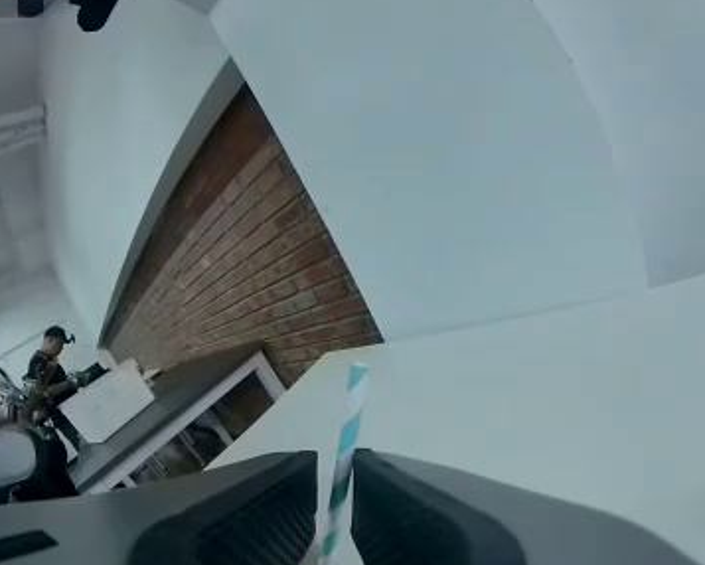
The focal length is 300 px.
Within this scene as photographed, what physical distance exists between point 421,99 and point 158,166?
0.801 metres

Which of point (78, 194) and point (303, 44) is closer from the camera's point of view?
point (303, 44)

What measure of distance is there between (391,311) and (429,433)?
0.773ft

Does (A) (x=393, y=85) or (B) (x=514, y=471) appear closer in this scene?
(B) (x=514, y=471)

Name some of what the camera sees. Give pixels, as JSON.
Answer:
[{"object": "teal-and-white striped paper straw", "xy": [338, 490]}]

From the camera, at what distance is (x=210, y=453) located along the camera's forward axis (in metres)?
1.908

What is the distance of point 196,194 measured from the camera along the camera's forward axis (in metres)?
0.938

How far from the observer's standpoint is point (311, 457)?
0.097 m

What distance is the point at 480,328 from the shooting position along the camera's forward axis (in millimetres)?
411

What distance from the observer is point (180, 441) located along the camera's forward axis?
1.905 meters

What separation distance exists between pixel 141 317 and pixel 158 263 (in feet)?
2.760

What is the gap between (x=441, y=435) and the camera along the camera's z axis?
26.8 cm

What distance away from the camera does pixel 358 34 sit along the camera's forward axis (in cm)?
33.0

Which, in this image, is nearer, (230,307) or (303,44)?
(303,44)

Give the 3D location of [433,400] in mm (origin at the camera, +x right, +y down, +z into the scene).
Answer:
(95, 135, 324)

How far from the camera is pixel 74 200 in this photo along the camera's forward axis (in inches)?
55.02

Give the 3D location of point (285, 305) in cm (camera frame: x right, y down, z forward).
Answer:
(-21.3, 7.2, 92.6)

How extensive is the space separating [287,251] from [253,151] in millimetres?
290
